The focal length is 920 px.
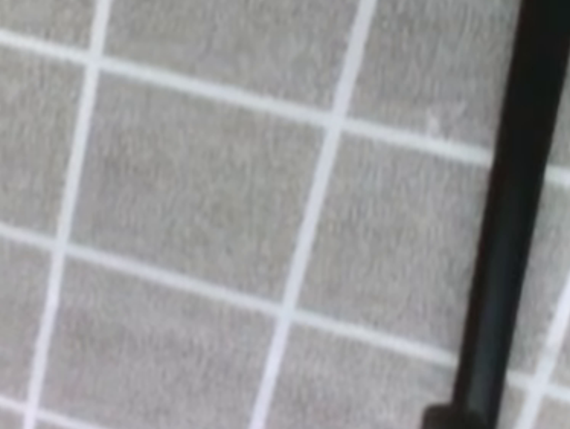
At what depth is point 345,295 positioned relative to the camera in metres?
0.232

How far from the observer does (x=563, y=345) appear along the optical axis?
0.747 feet

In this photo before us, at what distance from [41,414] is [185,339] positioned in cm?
4.7

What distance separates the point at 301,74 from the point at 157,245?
2.22 inches

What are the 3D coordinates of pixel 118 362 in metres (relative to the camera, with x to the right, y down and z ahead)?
(-0.044, 0.039, 0.243)

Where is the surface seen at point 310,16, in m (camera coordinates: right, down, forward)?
(0.006, -0.047, 0.221)

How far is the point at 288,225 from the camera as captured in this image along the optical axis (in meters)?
0.231

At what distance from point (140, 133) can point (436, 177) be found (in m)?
0.073

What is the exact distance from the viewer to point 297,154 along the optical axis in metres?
0.227

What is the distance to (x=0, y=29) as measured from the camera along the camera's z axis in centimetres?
23.2

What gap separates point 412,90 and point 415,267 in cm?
4.2

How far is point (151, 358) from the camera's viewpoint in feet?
0.792

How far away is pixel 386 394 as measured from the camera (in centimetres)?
23.5

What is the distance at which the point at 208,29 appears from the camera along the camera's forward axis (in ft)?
0.739

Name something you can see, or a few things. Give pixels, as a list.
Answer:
- pen [529, 142]
